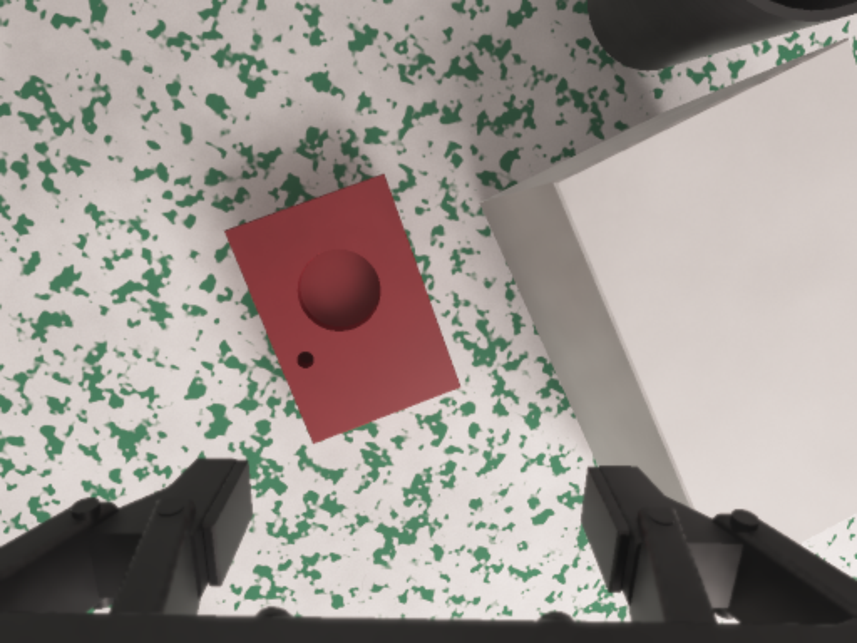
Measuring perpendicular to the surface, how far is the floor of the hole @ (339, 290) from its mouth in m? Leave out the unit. 0.01
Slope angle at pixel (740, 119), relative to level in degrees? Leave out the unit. 0
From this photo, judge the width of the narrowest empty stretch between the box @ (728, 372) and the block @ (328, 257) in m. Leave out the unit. 0.04
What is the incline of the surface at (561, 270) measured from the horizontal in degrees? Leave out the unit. 90
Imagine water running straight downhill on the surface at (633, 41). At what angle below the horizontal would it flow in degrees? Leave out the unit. 83
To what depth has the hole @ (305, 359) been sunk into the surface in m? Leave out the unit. 0.01
